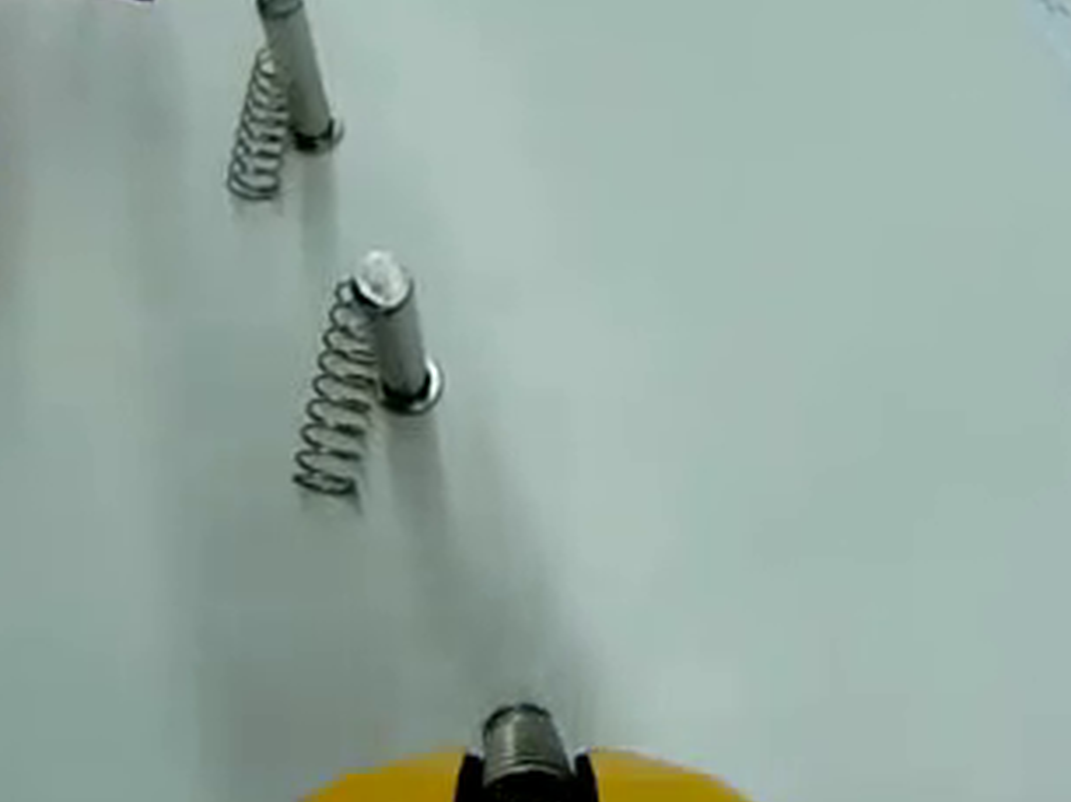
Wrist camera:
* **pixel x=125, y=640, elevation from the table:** 0.000m
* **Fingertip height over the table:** 0.038m
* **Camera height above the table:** 0.175m
